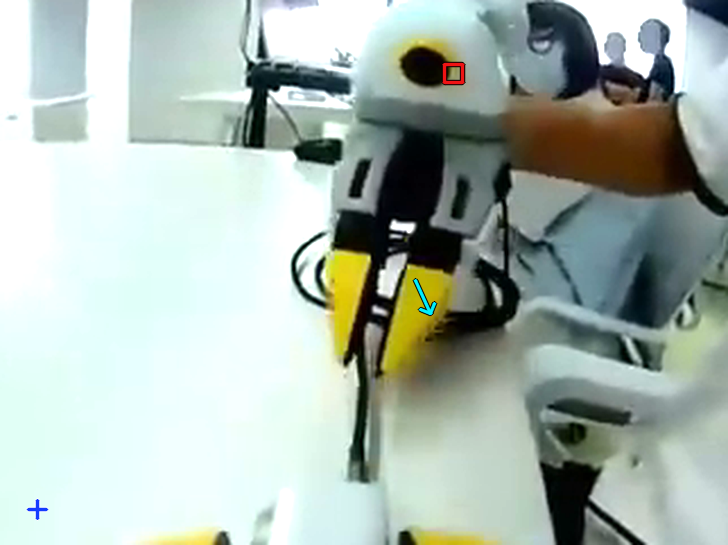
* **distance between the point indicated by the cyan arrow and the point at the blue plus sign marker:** 173 mm
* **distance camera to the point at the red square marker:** 205 mm
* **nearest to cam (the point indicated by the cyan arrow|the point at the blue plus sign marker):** the point at the blue plus sign marker
